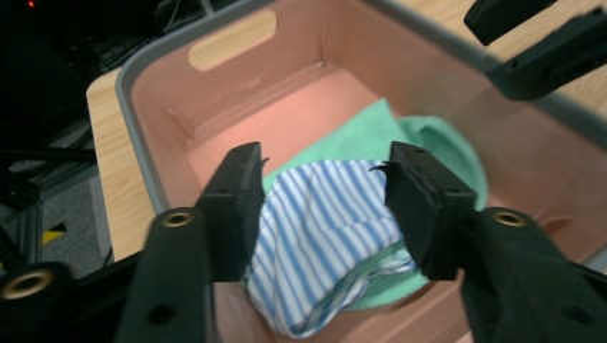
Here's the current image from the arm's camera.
depth of the spot at 52,230 (centimeters) = 114
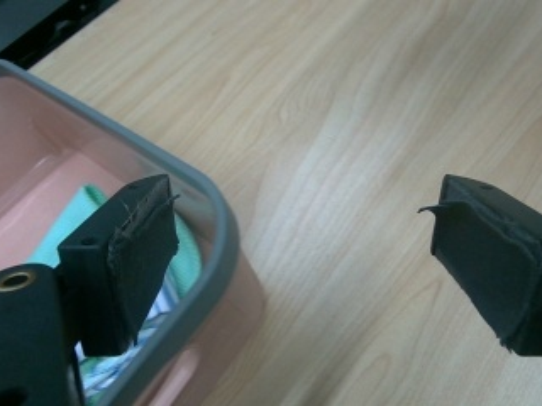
depth of the spot at 77,185 (centimeters) = 30
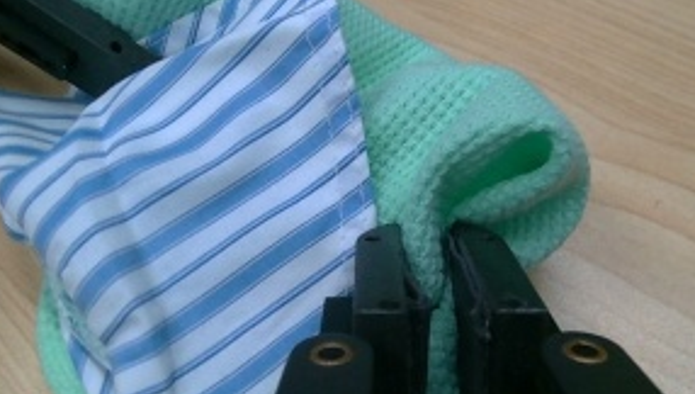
depth of the striped cloth at 195,217 (centimeters) = 10
